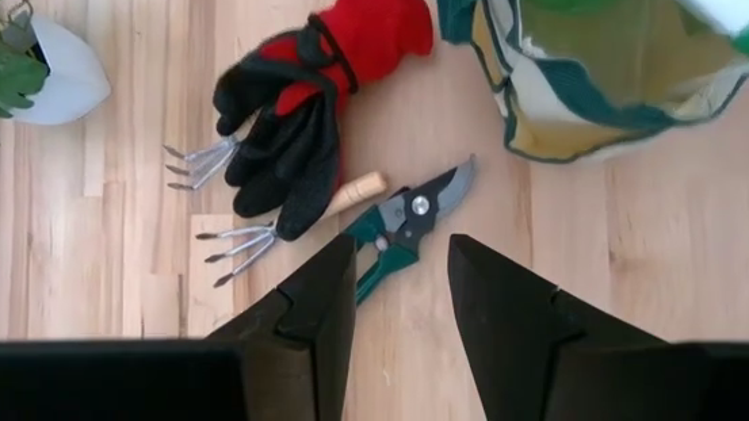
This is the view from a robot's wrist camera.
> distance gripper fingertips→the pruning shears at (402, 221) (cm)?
20.5cm from the fingertips.
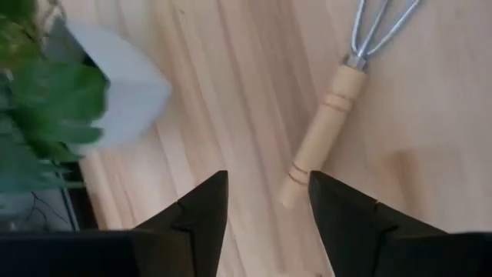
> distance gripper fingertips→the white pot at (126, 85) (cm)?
11.3cm from the fingertips.
